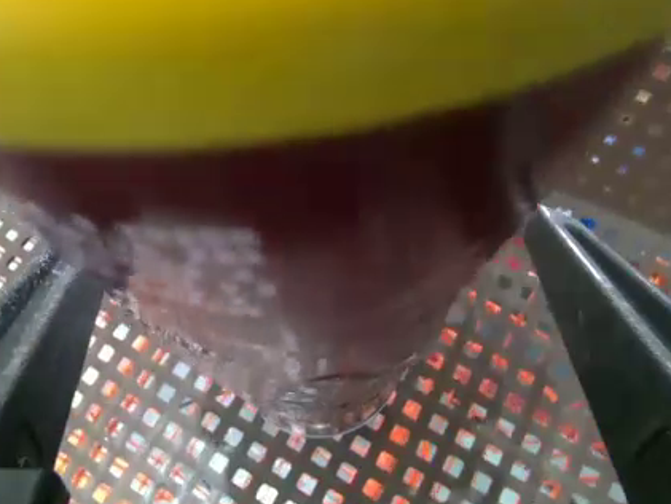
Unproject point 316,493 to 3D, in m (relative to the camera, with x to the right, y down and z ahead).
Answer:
(-0.007, 0.086, 0.186)

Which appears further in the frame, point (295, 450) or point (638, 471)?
point (295, 450)

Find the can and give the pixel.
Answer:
(300, 260)

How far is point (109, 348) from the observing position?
0.20m

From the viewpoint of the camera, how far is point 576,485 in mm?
192

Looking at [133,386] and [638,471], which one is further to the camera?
[133,386]

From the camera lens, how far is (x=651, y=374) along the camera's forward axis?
89 millimetres

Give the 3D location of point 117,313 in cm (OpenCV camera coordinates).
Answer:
(-9.1, 2.6, 20.8)

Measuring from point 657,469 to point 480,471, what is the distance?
0.11 metres

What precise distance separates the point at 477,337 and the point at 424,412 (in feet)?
0.12

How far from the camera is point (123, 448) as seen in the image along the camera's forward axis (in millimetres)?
190

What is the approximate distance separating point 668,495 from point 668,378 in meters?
0.02

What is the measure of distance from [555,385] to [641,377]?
0.12m

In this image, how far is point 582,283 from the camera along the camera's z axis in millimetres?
108

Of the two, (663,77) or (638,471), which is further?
(663,77)

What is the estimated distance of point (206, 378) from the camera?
0.656ft

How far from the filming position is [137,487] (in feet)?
0.61

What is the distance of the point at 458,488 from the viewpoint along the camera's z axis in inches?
7.45
